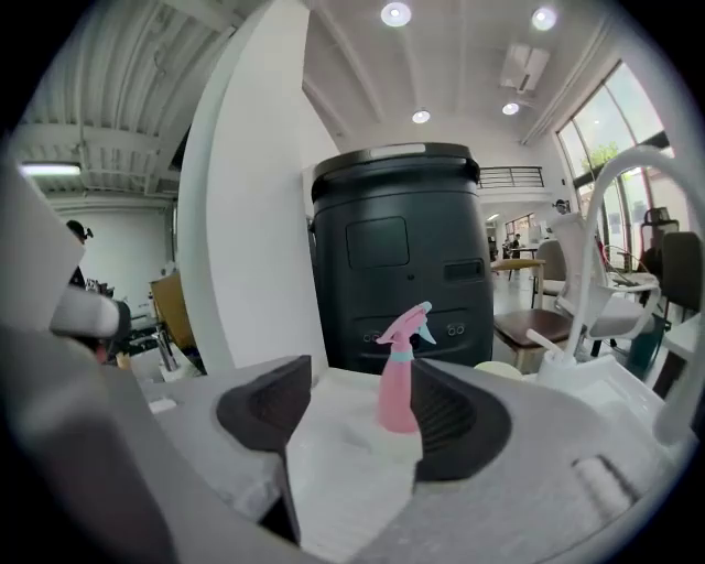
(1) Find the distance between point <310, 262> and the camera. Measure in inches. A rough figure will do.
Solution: 16 in.
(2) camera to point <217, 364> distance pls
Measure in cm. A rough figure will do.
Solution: 21 cm.
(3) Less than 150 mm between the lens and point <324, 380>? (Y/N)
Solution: N.
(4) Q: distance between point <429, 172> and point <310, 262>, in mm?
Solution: 395 mm.
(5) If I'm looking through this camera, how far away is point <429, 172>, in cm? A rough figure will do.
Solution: 38 cm.
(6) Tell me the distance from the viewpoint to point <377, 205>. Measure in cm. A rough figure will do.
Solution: 41 cm.
